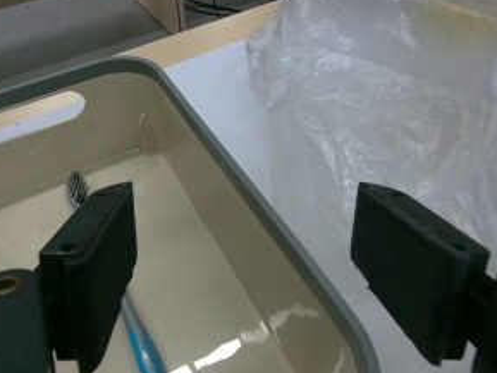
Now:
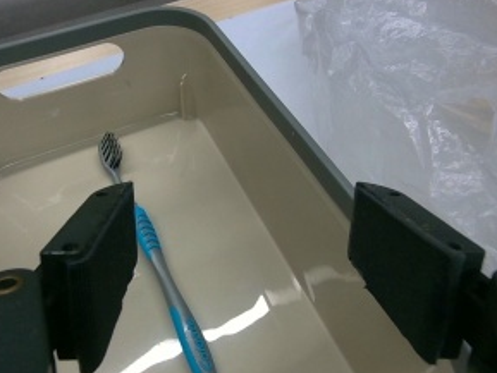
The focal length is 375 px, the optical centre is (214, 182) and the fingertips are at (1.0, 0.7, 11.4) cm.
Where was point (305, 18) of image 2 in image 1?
[252, 55]
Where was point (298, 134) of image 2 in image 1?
[228, 164]
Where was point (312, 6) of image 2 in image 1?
[259, 44]
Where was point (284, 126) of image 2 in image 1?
[218, 157]
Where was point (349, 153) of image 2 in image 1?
[287, 178]
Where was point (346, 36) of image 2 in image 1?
[284, 72]
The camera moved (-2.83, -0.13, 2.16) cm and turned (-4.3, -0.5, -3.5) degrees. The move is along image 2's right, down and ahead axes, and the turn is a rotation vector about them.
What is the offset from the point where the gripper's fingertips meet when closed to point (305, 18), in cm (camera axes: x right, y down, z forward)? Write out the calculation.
Match in image 1: (252, 55)
Lens distortion: small
Corrected for the turn = (252, 55) rotated by (4.3, 0.5, 3.5) degrees = (265, 25)
Shift in x = 265 - 305 = -40 px
Pixels from centre = 265 - 214 = 51 px
Depth = (focal length · move right - pixels from centre · move ahead) / shift = (375 · (-2.83) - 51 · 2.16) / (-40) = (-1061.25 - 110.16) / (-40) = -1171.41 / (-40) = 29.3 cm
Right of the camera ≈ 7.1 cm
Down from the camera ≈ -13.0 cm
From the fingertips = (right, down, depth) - fingertips = (7.1, -13.0, 29.3) - (1.0, 0.7, 11.4) = (6.1, -13.7, 17.9) cm
Would closing now pinch that exact spot? no
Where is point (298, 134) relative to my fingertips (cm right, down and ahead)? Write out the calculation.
Match in image 1: (228, 164)
Lens distortion: small
Corrected for the turn = (228, 164) rotated by (4.3, 0.5, 3.5) degrees = (233, 137)
Shift in x = 233 - 298 = -65 px
Pixels from centre = 233 - 214 = 19 px
Depth = (focal length · move right - pixels from centre · move ahead) / shift = (375 · (-2.83) - 19 · 2.16) / (-65) = (-1061.25 - 41.04) / (-65) = -1102.29 / (-65) = 17.0 cm
Right of the camera = (x - centre x) · depth / focal length = (298 - 214) · 17.0 / 375 = 3.8 cm
Down from the camera = (y - centre y) · depth / focal length = (134 - 182) · 17.0 / 375 = -2.2 cm
From the fingertips = (right, down, depth) - fingertips = (3.8, -2.2, 17.0) - (1.0, 0.7, 11.4) = (2.8, -2.9, 5.6) cm
Would closing now pinch that exact spot? no
